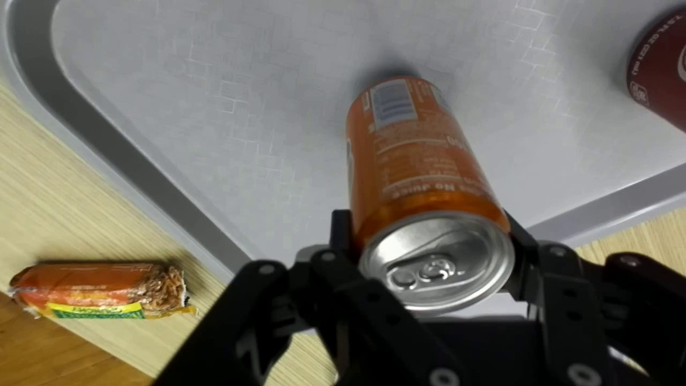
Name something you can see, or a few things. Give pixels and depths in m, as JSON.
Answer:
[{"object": "orange Fanta can", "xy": [418, 145], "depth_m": 0.141}, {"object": "orange-wrapped bar", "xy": [102, 290], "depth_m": 0.279}]

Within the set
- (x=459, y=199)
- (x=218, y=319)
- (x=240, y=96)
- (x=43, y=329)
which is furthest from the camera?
(x=43, y=329)

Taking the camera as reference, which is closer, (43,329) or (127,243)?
(127,243)

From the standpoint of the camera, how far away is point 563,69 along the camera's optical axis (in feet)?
0.71

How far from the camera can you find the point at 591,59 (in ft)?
0.70

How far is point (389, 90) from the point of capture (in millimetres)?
179

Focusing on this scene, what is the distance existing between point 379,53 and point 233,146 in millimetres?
102

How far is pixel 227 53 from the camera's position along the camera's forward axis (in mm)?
208

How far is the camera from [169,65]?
0.694ft

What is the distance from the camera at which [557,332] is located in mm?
84

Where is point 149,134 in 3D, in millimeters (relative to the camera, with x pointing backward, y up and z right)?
(-235, 36, -117)

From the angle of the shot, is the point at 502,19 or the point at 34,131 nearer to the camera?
the point at 502,19

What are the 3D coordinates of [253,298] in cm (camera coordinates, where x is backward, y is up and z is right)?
(-10.4, -2.7, -2.4)

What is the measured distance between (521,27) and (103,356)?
1.89 meters

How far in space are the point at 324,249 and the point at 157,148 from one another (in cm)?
16.2

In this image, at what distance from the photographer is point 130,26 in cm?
20.0

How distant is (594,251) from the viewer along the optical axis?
29.6cm

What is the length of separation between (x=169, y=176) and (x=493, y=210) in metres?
0.21
